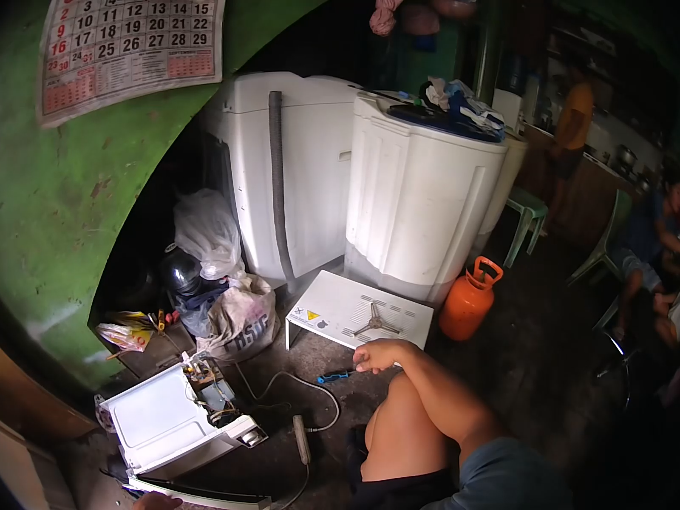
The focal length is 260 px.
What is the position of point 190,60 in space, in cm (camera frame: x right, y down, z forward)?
(-31.2, -40.9, 36.8)

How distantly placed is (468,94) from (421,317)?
2.743 ft

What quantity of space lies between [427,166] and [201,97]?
607mm

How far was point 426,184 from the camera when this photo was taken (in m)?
0.68

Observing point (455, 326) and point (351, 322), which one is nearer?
point (351, 322)

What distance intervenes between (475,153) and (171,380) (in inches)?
42.48

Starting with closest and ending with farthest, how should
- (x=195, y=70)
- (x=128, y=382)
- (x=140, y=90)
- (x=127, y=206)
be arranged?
(x=140, y=90)
(x=195, y=70)
(x=127, y=206)
(x=128, y=382)

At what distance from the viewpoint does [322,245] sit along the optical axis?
1.10m

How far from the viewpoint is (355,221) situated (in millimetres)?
1006

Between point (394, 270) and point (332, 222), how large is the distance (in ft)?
1.12

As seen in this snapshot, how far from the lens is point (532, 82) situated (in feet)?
4.58

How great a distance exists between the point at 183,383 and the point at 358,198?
0.85 metres

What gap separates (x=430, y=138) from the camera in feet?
1.98

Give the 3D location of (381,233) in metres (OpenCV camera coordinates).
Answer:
(0.140, -0.073, 0.887)

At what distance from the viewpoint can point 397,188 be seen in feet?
2.44

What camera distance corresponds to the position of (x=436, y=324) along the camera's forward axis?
3.691 ft

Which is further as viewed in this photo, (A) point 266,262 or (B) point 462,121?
(A) point 266,262

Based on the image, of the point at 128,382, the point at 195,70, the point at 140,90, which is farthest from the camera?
the point at 128,382

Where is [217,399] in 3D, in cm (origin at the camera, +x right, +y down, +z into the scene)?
(-34.2, 41.1, 59.8)

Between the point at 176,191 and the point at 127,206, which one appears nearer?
the point at 127,206

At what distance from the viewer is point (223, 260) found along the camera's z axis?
842 mm

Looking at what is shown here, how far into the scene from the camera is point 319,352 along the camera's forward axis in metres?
1.00

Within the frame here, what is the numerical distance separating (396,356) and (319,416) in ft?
1.59
